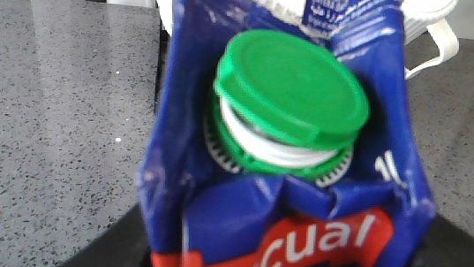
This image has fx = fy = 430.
what depth is the carton at <282, 183> at
Tell me briefly.
About 7.1 cm from the camera.
